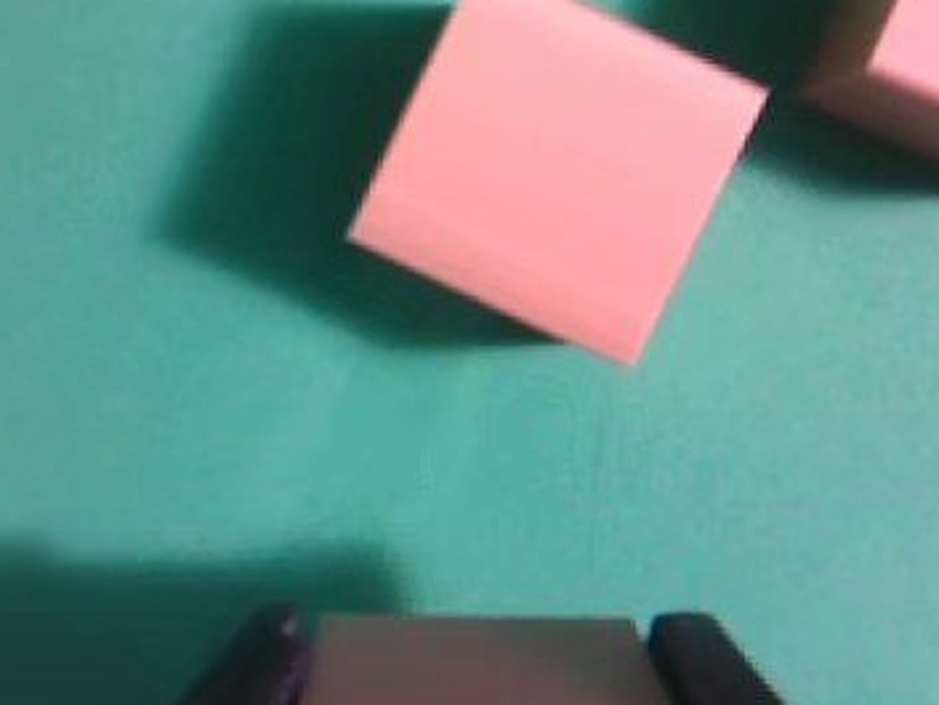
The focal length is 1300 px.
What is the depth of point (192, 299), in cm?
15.2
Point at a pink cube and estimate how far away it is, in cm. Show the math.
Pixel: (565, 150)
Edge pixels: (412, 95), (698, 231)
Apparent span = √((698 - 412)² + (231 - 95)²) = 317 px
Actual span ≈ 3.0 cm
Depth = focal length · actual span / apparent span = 1300 · 3.0 / 317 = 12.3 cm
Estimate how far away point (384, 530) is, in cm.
15.5
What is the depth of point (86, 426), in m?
0.152
